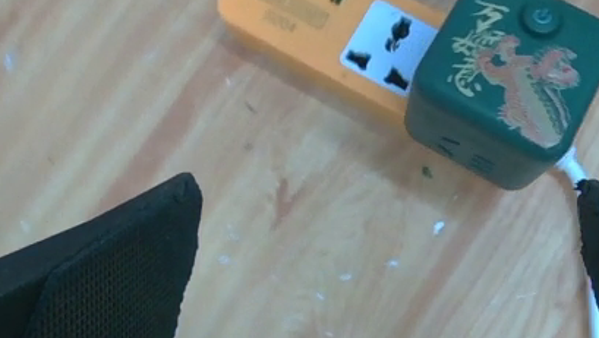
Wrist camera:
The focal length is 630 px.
Distance between the surface at (213, 27) and the surface at (333, 337) please
Answer in inches. No need to be exact. 6
Farther one, the surface at (213, 27) or the surface at (460, 16)? surface at (213, 27)
What is the distance between the camera and the surface at (545, 41)? Answer in inches. No need to be exact. 8
Under 10 inches from the camera, the surface at (596, 57)? yes
Okay, how far behind the surface at (117, 310) does the surface at (333, 337) sit? Answer in inches. No need to be exact. 7
How far is the surface at (497, 148) from me, looking through this camera? Answer in inches. No need to be exact. 8
How long would a straight line from the surface at (497, 148) to the surface at (117, 310) be? Answer in inches. No need to be exact. 5
